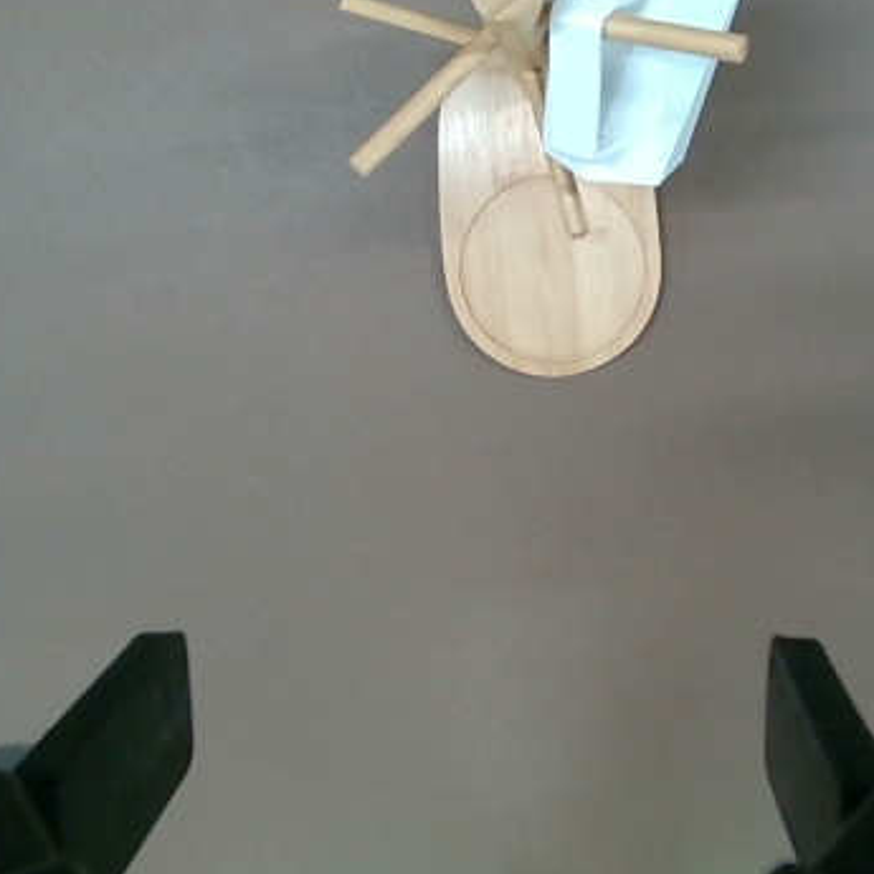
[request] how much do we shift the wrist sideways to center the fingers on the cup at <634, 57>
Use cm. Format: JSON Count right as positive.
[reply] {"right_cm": 4.6}
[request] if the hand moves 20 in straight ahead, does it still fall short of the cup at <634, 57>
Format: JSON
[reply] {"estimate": false}
